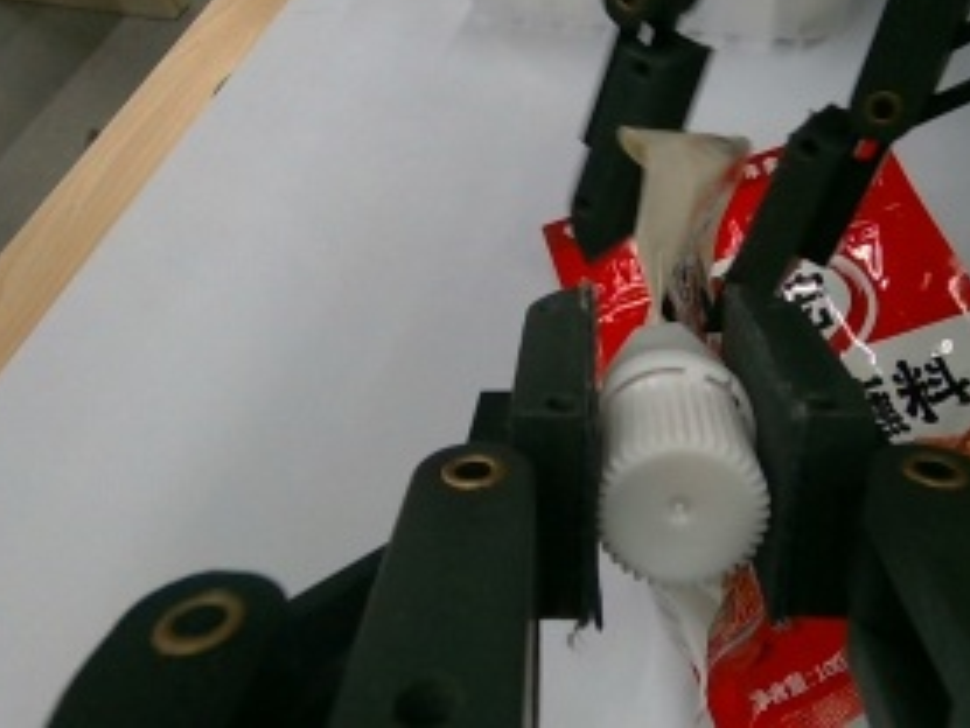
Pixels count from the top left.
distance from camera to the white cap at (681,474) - 80 mm
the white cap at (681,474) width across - 15 mm
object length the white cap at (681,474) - 31 mm
